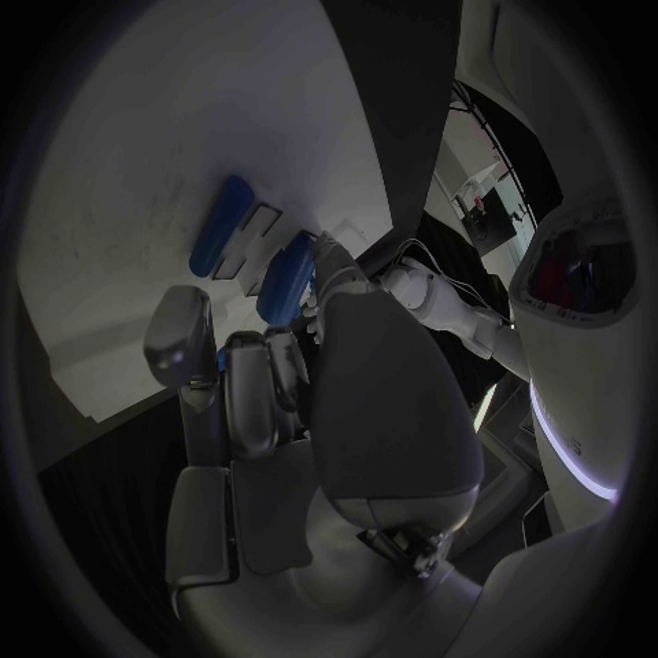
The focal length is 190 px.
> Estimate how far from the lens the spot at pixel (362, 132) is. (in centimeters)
about 8.6 cm
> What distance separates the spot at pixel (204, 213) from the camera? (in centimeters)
about 7.3 cm
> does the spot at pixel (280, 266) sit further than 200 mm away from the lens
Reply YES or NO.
NO
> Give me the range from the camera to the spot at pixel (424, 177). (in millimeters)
about 186 mm
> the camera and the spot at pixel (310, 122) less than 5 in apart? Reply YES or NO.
YES
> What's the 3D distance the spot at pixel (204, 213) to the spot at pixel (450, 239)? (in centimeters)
about 149.9 cm
